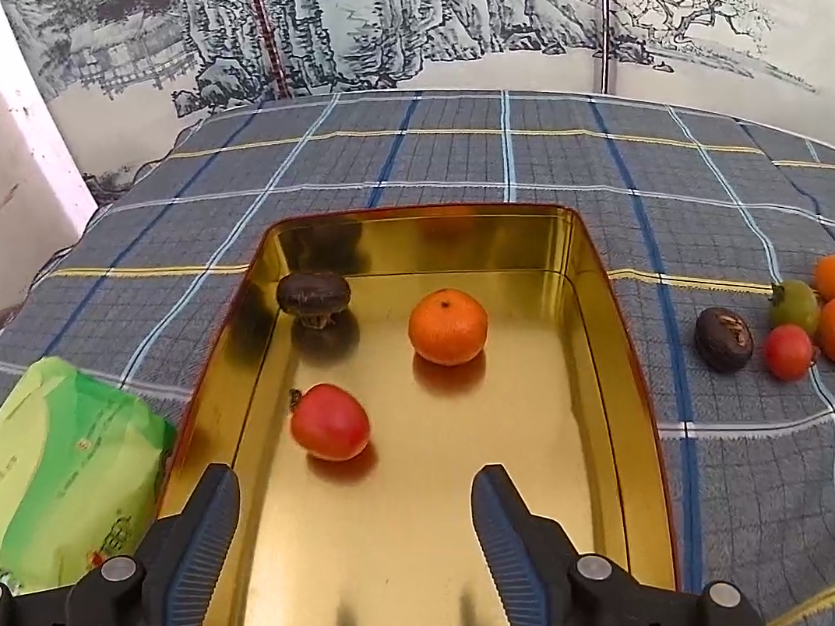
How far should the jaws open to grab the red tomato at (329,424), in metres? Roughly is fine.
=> The width across the red tomato at (329,424) works out to 0.03 m.
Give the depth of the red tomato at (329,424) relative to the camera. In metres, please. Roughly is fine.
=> The depth of the red tomato at (329,424) is 0.20 m.
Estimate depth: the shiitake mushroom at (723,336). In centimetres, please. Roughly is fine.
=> From the viewpoint of this photo, the shiitake mushroom at (723,336) is 19 cm away.
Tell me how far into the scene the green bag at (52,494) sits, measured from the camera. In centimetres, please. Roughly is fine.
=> The green bag at (52,494) appears at a camera distance of 16 cm.
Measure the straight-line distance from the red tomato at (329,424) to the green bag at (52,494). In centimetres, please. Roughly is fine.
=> The distance separating the red tomato at (329,424) and the green bag at (52,494) is roughly 12 cm.
